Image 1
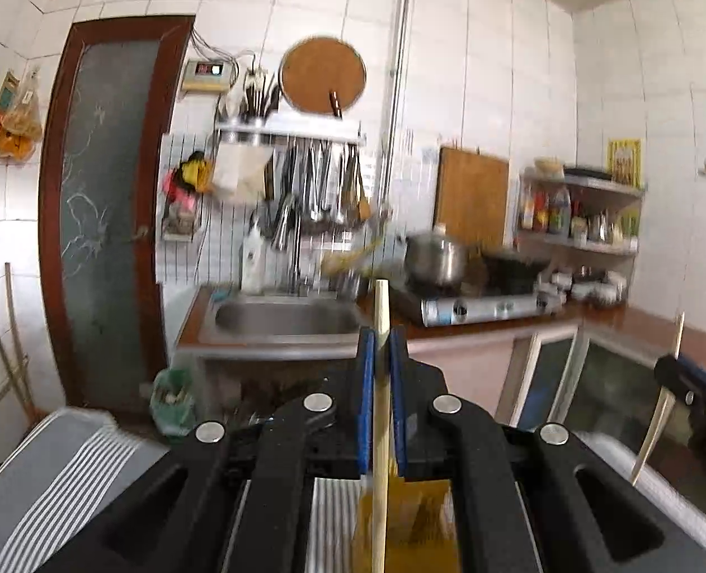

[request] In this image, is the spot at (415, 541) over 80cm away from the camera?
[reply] No.
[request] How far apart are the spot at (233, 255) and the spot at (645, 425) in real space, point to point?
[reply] ~183cm.
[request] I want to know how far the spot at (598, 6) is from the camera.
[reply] ~127cm.
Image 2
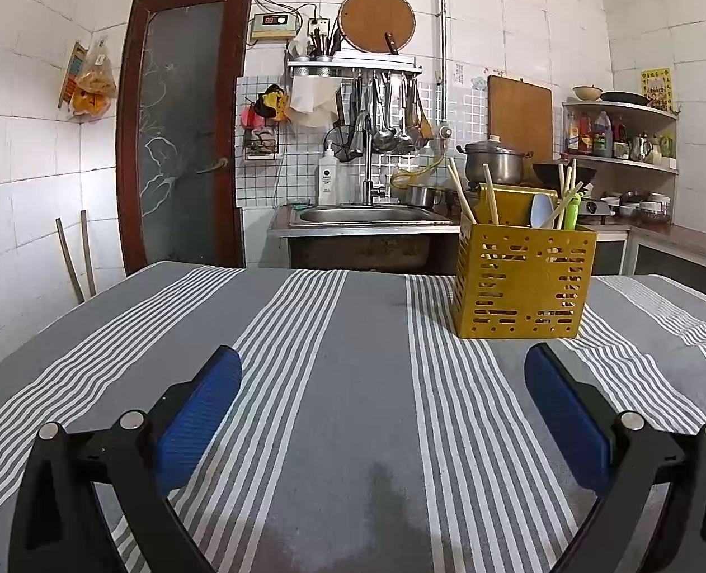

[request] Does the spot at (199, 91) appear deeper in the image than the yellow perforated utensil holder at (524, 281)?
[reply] Yes.
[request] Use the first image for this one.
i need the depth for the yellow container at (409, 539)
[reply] ~32cm.
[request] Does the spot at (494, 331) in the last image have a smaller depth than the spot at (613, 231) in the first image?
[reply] Yes.
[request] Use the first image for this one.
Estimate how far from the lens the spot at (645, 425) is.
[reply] ~92cm.
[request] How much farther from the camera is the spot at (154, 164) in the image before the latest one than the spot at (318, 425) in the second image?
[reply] 91cm.
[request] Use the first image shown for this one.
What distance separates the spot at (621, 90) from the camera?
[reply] ~134cm.
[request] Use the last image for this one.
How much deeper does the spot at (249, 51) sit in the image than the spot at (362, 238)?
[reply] ~16cm.
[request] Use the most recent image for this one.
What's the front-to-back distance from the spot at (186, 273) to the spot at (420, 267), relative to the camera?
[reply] ~64cm.
